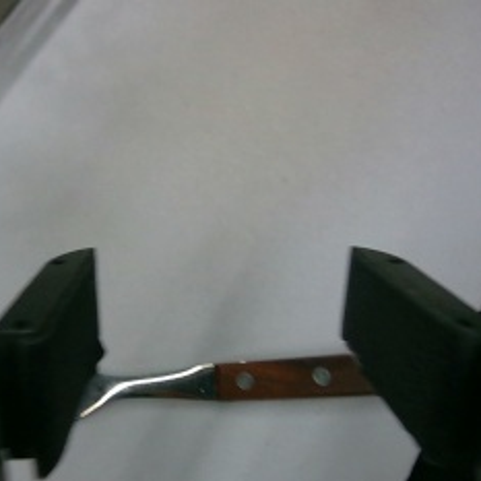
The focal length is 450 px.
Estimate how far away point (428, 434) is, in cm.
7.3
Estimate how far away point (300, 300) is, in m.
0.172
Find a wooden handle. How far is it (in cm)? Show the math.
Pixel: (323, 376)
Edge pixels: (293, 359), (294, 396)
Apparent span = sqrt((294 - 293)^2 + (396 - 359)^2) = 37 px
True span ≈ 1.3 cm
Depth = focal length * true span / apparent span = 450 * 1.3 / 37 = 15.8 cm
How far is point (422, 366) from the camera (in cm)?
7.4
